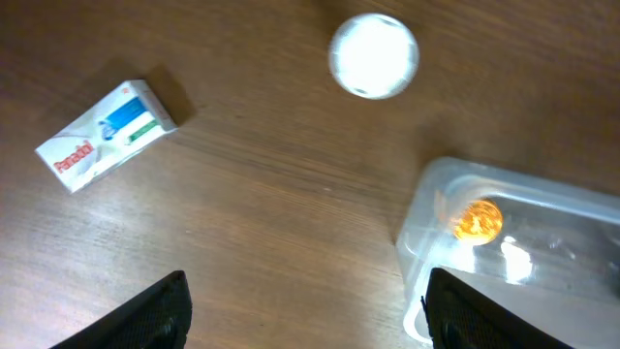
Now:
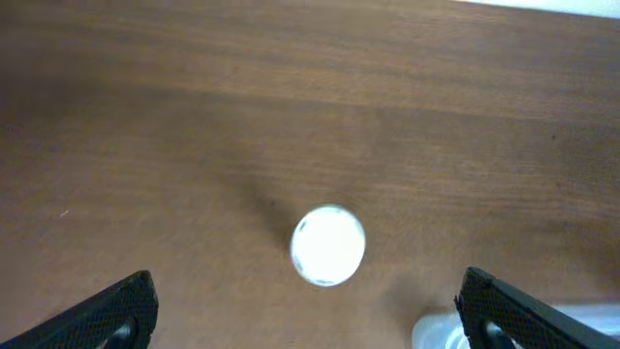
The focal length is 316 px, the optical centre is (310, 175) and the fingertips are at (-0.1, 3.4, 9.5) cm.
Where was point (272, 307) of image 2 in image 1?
[308, 106]
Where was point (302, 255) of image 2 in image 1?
[344, 59]
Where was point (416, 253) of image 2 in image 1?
[468, 98]
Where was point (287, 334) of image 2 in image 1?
[316, 133]
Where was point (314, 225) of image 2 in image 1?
[363, 33]
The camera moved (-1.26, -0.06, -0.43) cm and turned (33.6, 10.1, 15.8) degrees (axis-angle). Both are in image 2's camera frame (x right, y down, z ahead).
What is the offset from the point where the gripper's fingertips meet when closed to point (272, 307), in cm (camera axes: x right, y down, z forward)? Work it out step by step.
In image 1: (308, 106)
Lens distortion: small
With the camera's turn undone = (308, 106) rotated by (-33.6, -10.1, -15.8) degrees = (256, 309)
Parallax in x = 256 - 272 = -16 px
Pixels from centre = 256 - 310 = -54 px
Depth = (focal length * move right - pixels from centre * move ahead) / parallax = (316 * (-1.26) - (-54) * (-0.43)) / (-16) = (-398.16 - 23.22) / (-16) = -421.38 / (-16) = 26.3 cm
Right of the camera = (x - centre x) * depth / focal length = (272 - 310) * 26.3 / 316 = -3.2 cm
Down from the camera = (y - centre y) * depth / focal length = (307 - 175) * 26.3 / 316 = 11.0 cm
From the fingertips = (right, down, depth) - fingertips = (-3.2, 11.0, 26.3) - (-0.1, 3.4, 9.5) = (-3.1, 7.6, 16.8) cm
Between the fingers? no
